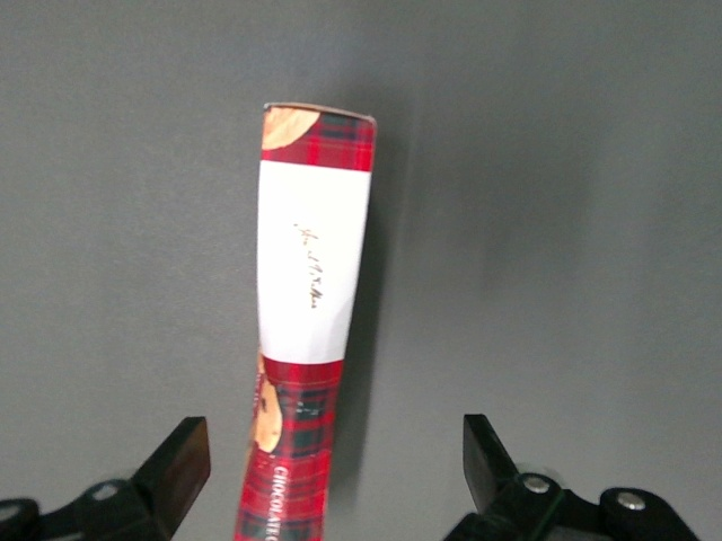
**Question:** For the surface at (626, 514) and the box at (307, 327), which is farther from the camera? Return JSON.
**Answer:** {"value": "box at (307, 327)"}

